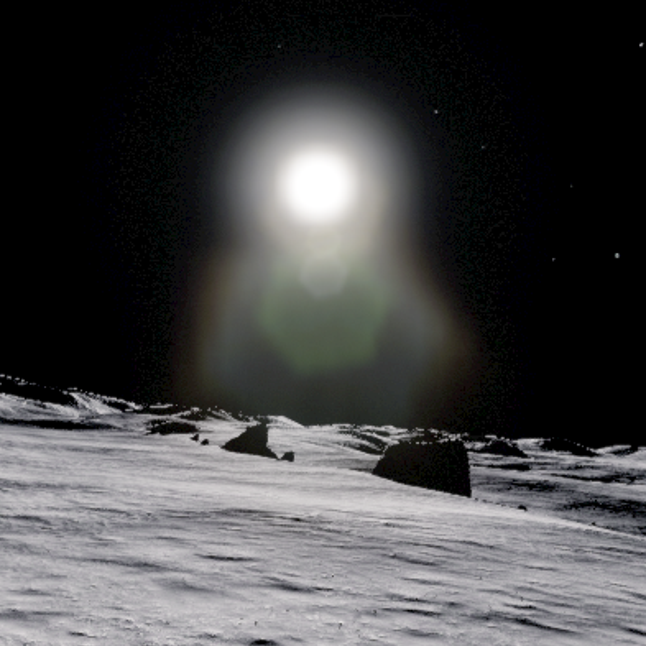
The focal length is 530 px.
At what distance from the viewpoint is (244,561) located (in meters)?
11.9

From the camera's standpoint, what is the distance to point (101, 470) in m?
42.5

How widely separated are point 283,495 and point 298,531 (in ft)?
50.3

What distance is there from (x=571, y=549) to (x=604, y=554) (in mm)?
1054

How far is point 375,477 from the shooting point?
209ft

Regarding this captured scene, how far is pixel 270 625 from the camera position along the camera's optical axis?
7.91m

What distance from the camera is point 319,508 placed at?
24.4 metres

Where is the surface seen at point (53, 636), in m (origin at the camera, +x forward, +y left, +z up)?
(6.86, 3.24, -3.75)

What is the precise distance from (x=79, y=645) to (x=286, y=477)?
45.2 meters

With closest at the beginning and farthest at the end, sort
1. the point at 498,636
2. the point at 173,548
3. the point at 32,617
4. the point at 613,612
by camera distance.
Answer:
the point at 32,617, the point at 498,636, the point at 613,612, the point at 173,548

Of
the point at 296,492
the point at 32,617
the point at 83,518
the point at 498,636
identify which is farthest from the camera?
the point at 296,492

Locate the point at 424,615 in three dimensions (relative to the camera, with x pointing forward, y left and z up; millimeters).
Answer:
(9004, -1613, -4612)

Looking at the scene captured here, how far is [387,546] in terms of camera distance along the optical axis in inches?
599

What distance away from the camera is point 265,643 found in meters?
7.22

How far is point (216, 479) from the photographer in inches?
1709

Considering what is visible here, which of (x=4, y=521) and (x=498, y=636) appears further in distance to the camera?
(x=4, y=521)

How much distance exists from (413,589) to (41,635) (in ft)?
21.1

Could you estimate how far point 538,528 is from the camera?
25.6 metres

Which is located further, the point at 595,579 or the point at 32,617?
the point at 595,579

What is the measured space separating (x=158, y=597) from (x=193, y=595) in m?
0.55

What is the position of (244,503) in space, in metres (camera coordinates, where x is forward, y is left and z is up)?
(24.58, 3.51, -7.99)

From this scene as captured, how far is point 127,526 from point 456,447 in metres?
60.2

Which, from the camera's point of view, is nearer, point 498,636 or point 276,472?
point 498,636
